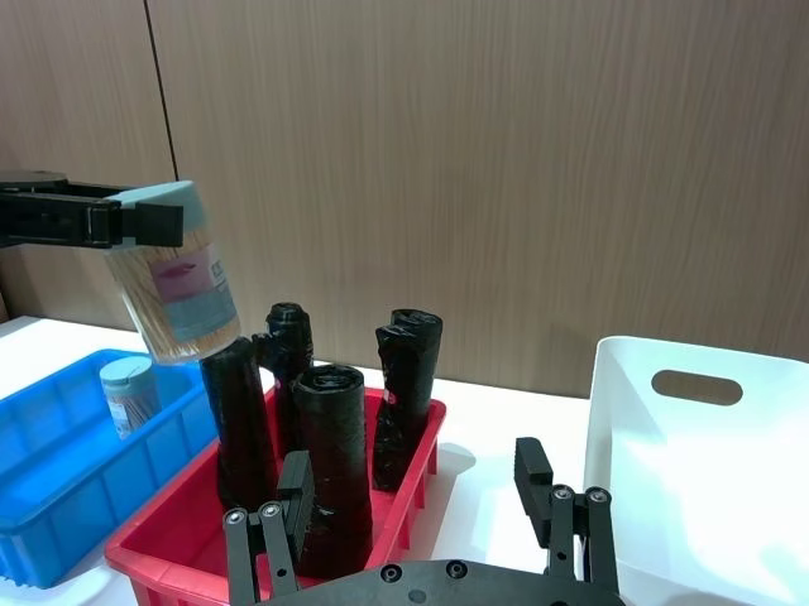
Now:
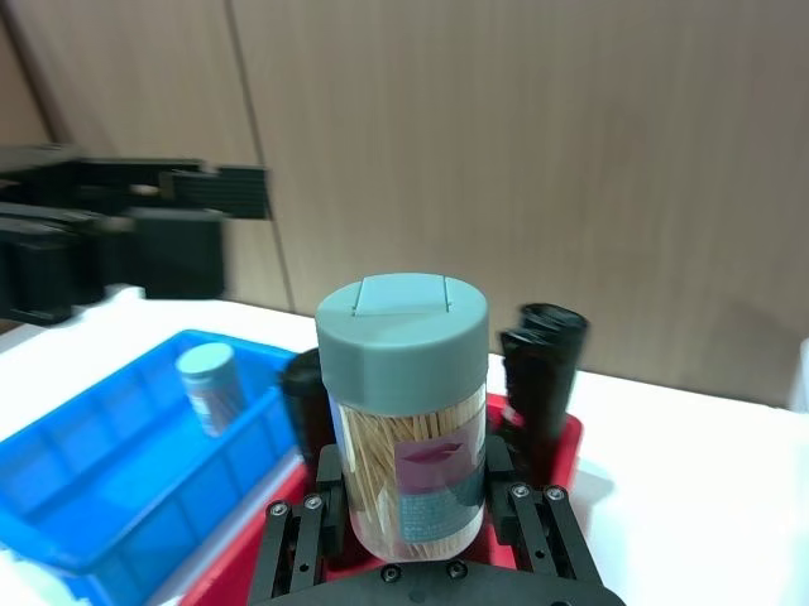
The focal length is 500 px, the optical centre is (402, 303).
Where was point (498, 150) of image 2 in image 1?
[384, 200]
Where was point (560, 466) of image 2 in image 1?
[427, 435]
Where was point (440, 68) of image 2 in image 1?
[337, 135]
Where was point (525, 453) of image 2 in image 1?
[399, 427]
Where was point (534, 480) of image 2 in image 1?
[405, 446]
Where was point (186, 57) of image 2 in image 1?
[115, 111]
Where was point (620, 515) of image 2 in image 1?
[477, 480]
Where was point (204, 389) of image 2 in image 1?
[123, 395]
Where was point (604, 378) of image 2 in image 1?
[475, 386]
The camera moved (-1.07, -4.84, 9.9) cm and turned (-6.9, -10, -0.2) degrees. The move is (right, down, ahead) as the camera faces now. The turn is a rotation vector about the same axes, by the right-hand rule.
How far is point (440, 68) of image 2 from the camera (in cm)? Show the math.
Match in image 1: (337, 135)
Lens distortion: small
Without the rotation = (337, 135) rotated by (6.9, 10, 0.2) degrees = (424, 66)
Parallax in x = 424 − 440 = -16 px
Pixels from centre = 424 − 402 = 22 px
Depth = (focal length × move right − pixels from centre × move ahead) / parallax = (500 × (-1.07) − 22 × 9.9) / (-16) = (-535 − 217.8) / (-16) = -752.8 / (-16) = 47.0 cm
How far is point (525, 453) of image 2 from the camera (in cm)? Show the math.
Match in image 1: (399, 427)
Lens distortion: small
Without the rotation = (399, 427) rotated by (6.9, 10, 0.2) degrees = (486, 366)
Parallax in y = 366 − 453 = -87 px
Pixels from centre = 366 − 303 = 63 px
Depth = (focal length × move down − pixels from centre × move ahead) / parallax = (500 × (-4.84) − 63 × 9.9) / (-87) = (-2420 − 623.7) / (-87) = -3043.7 / (-87) = 35.0 cm
